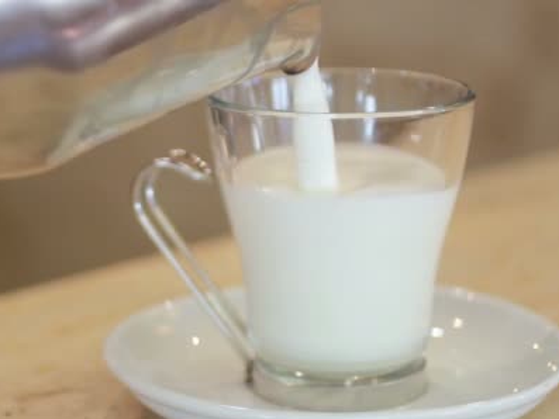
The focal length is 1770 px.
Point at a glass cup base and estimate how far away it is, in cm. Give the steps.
Location: (340, 388)
Edges: (252, 388), (425, 388)
Span in pixels = 425 - 252 = 173 px
Physical span ≈ 5.3 cm
Distance = focal length · physical span / span in pixels = 1770 · 5.3 / 173 = 54.2 cm
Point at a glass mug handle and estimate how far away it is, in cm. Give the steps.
Location: (180, 248)
Edges: (152, 163), (248, 366)
Span in pixels = √((248 - 152)² + (366 - 163)²) = 225 px
Physical span ≈ 7.3 cm
Distance = focal length · physical span / span in pixels = 1770 · 7.3 / 225 = 57.4 cm
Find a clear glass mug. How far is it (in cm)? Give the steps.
Location: (327, 236)
Edges: (307, 408), (347, 71)
Span in pixels = √((347 - 307)² + (408 - 71)²) = 339 px
Physical span ≈ 10.4 cm
Distance = focal length · physical span / span in pixels = 1770 · 10.4 / 339 = 54.3 cm
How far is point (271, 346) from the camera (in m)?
0.56
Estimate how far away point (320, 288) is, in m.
0.54
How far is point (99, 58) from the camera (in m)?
0.44
